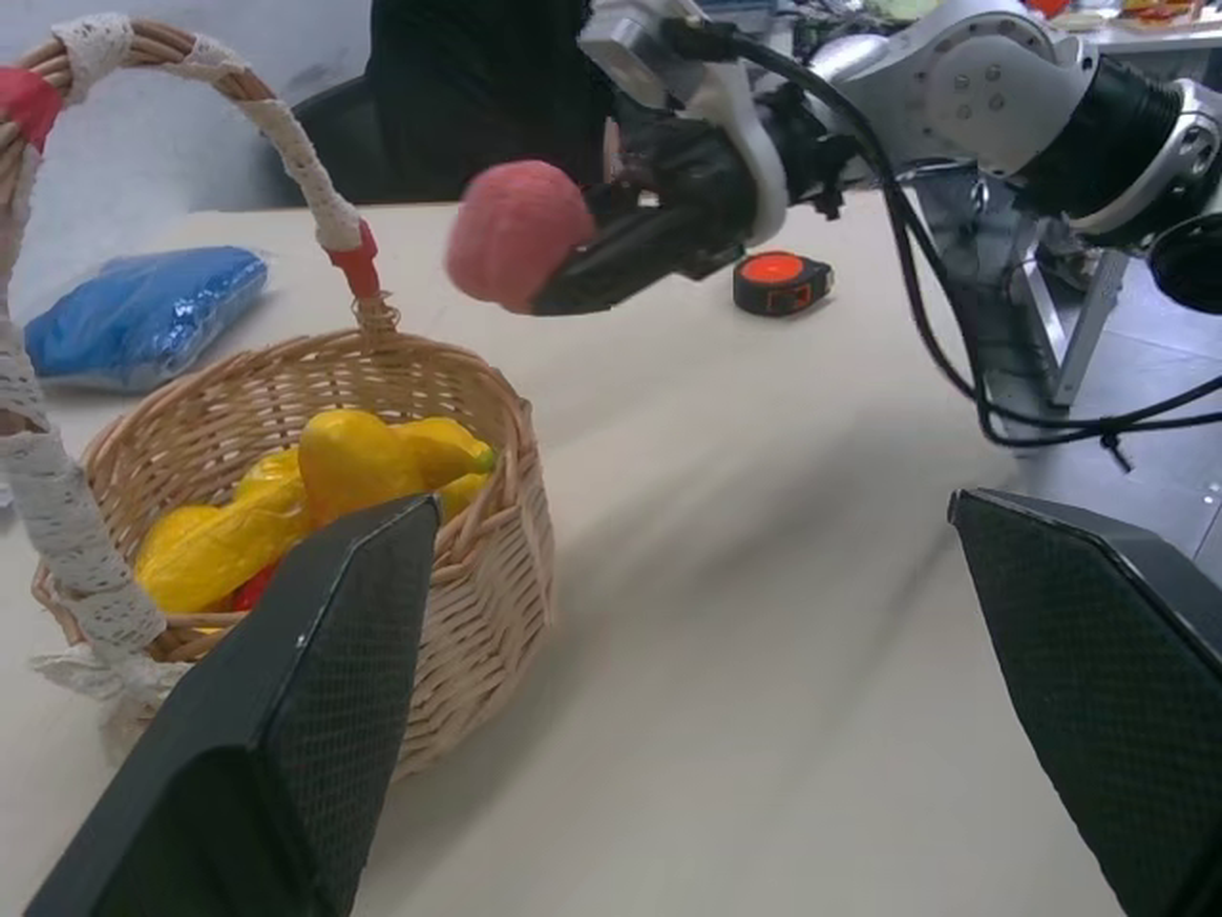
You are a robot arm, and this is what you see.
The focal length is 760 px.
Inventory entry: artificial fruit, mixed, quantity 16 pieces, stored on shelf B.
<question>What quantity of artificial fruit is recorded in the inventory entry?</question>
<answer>16 pieces</answer>
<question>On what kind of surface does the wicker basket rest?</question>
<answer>The wicker basket rests on a flat, pale tabletop.</answer>
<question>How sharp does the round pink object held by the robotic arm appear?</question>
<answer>Somewhat blurred</answer>
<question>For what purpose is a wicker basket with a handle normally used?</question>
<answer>Holding and carrying items</answer>
<question>How wide must the gripper open to fit around the orange-and-black tape measure at pixel [778, 283]?</question>
<answer>2.9 inches</answer>
